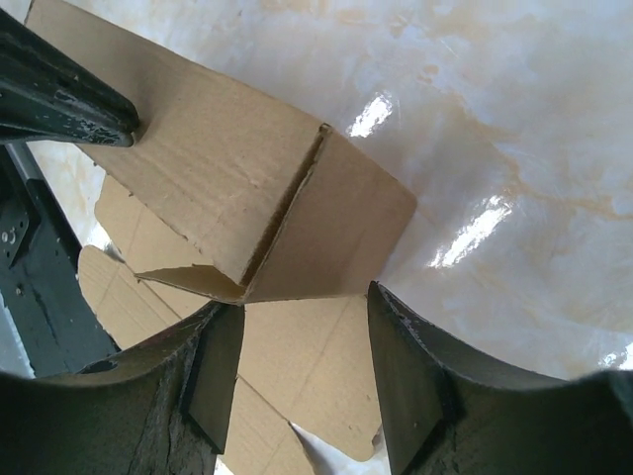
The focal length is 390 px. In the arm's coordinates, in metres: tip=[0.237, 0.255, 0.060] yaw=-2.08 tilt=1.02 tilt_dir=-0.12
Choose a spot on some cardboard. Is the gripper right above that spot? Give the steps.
Cardboard: pixel (280, 205)
Where the gripper would land: (358, 285)
Error right in the image ≈ 0.019 m, ignoring height (the point only appears left of the landing spot because of the viewpoint)
Error up in the image ≈ 0.028 m
Image right, in the arm's axes = (cos(yaw), sin(yaw)) = (cos(-2.08), sin(-2.08)) = (-0.487, -0.873)
Image up, in the arm's axes = (-sin(yaw), cos(yaw)) = (0.873, -0.487)
Move = error right × image right + error up × image up = 0.019 × (-0.487, -0.873) + 0.028 × (0.873, -0.487) = (0.015, -0.030) m
Target = tip + move = (0.237, 0.255) + (0.015, -0.030) = (0.252, 0.225) m
Length of the move = √(0.015² + (-0.030)²) = 0.034 m
Lined up (within 0.02 m)? 0.034 ≥ 0.02, so no
